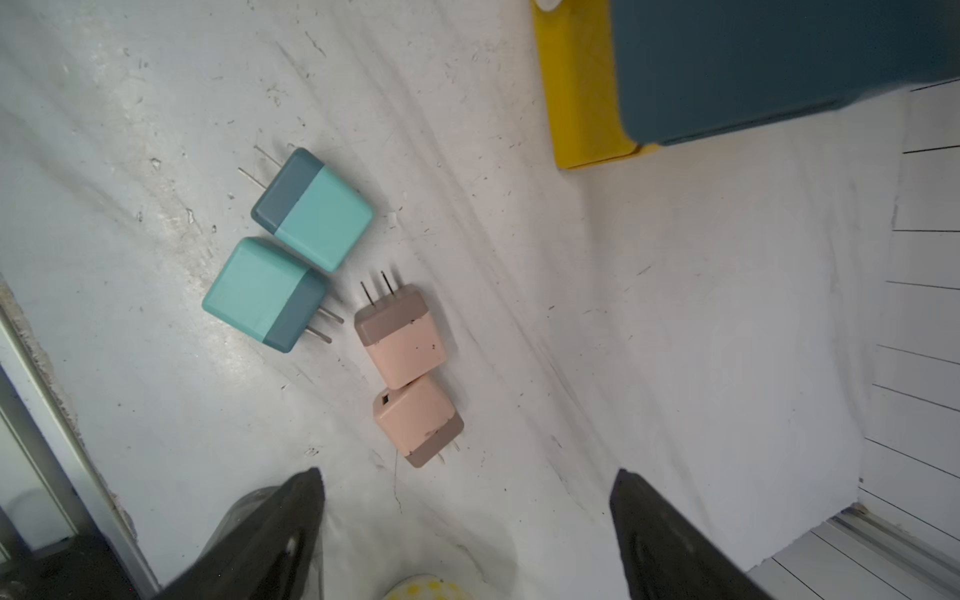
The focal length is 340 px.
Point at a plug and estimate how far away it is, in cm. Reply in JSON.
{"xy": [395, 326], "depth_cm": 19.0}
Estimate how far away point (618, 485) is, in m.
0.09
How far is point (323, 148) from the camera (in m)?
0.19
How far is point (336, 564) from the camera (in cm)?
23.4
